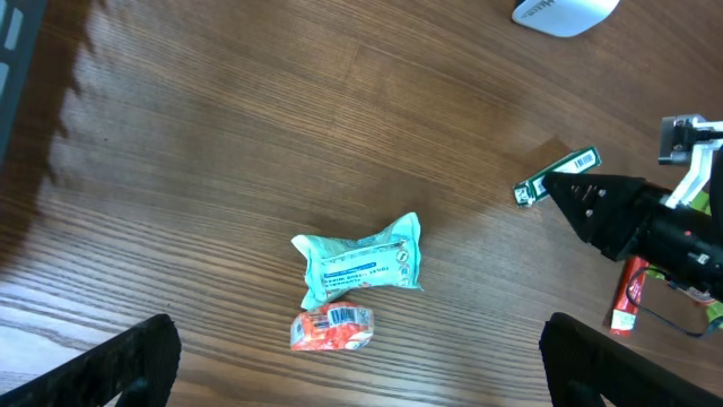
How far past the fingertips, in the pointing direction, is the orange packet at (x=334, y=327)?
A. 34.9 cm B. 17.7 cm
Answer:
B
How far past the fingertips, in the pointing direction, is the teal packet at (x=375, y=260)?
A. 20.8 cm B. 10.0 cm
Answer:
A
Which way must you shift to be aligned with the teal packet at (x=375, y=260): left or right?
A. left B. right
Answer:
B
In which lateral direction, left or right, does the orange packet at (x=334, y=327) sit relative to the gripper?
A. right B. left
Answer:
B
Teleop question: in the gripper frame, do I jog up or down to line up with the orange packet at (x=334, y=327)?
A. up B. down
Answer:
B
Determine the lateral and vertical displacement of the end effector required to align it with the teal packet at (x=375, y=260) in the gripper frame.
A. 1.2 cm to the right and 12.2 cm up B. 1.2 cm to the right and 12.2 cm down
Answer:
B
